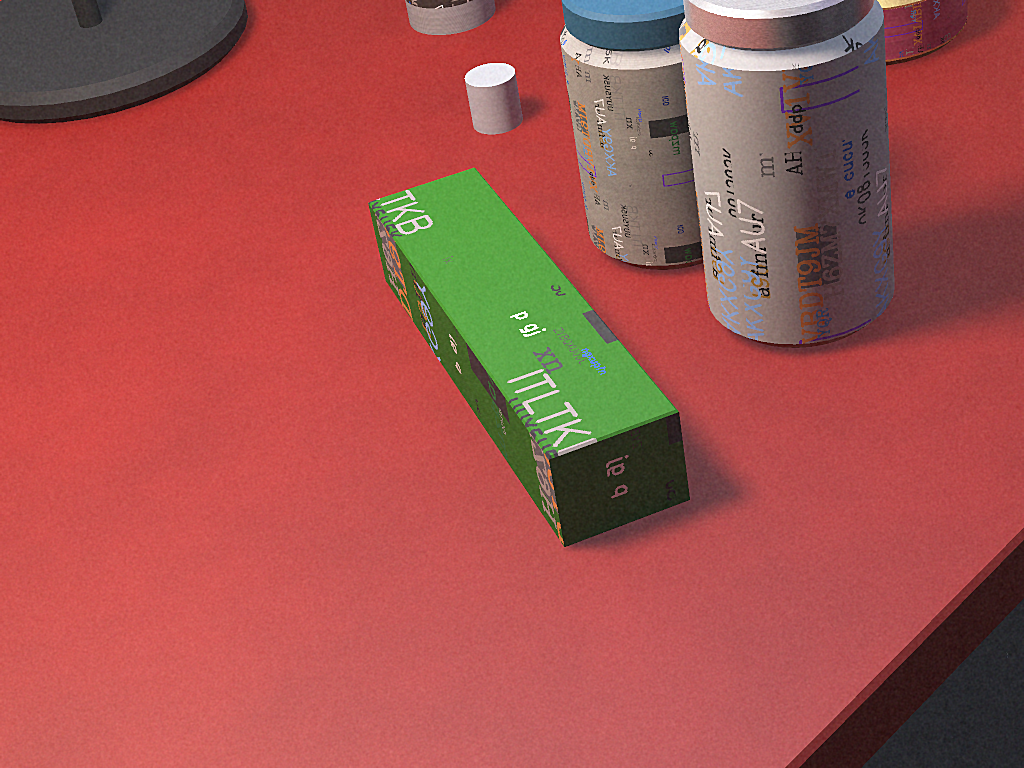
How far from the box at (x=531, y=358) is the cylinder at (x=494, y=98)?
Around 9.5 inches
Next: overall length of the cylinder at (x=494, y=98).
Around 1.3 inches
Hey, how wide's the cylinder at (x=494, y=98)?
Around 0.9 inches
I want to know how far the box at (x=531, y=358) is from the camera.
Around 26.3 inches
